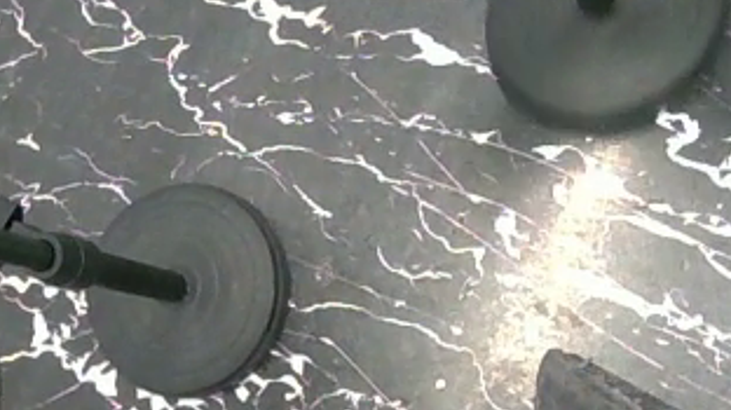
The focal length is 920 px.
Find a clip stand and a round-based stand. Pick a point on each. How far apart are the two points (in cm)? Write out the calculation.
Clip stand: at (188, 272), depth ≈ 48.2 cm
Round-based stand: at (193, 345), depth ≈ 47.6 cm
Gap across the image ≈ 3.8 cm
Depth gap = 48.2 − 47.6 = 0.6 cm
Straight-line distance = √(gap across the image² + depth gap²) = √(3.8² + 0.6²) = 3.8 cm
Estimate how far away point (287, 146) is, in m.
0.494
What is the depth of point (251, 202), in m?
0.497
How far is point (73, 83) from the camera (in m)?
0.548
